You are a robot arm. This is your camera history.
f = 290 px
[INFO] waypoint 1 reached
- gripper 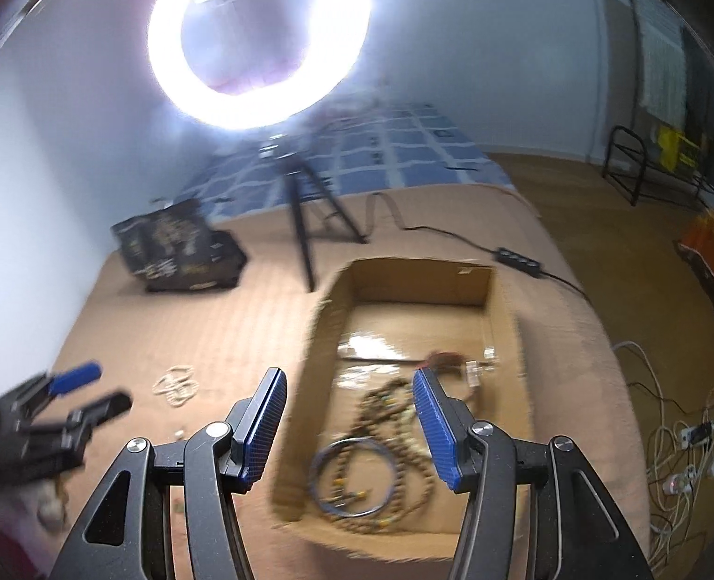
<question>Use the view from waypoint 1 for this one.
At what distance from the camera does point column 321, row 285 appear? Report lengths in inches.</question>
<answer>15.3 inches</answer>
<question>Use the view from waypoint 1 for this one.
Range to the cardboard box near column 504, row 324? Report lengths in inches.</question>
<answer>9.5 inches</answer>
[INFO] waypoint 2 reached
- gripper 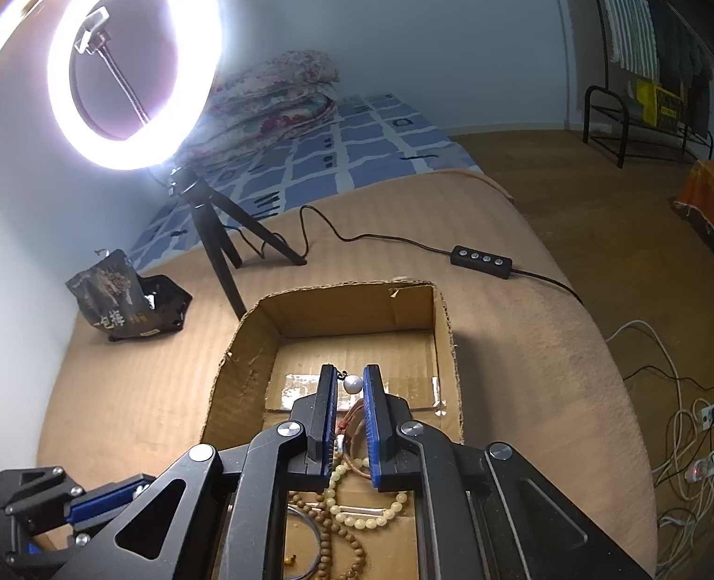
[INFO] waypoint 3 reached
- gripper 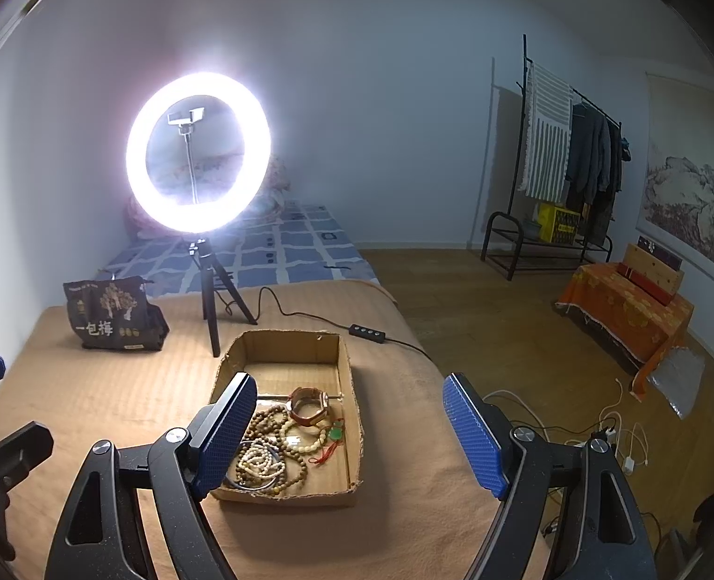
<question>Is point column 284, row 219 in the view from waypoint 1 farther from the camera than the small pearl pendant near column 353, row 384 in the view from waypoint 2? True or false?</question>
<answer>true</answer>
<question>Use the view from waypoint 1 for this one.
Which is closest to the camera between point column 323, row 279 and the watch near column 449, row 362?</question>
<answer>the watch near column 449, row 362</answer>
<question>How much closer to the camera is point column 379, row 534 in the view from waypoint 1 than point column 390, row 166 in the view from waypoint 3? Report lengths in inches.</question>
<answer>61.3 inches</answer>
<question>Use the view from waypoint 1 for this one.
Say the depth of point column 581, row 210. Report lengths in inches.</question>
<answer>38.6 inches</answer>
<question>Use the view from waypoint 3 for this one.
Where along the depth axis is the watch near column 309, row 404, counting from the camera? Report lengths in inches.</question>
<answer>15.2 inches</answer>
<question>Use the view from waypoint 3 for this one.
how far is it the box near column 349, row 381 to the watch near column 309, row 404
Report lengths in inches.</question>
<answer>2.9 inches</answer>
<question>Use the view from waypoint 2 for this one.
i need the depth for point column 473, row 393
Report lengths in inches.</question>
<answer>8.3 inches</answer>
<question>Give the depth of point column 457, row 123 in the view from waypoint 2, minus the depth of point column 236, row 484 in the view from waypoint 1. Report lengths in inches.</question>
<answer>50.4 inches</answer>
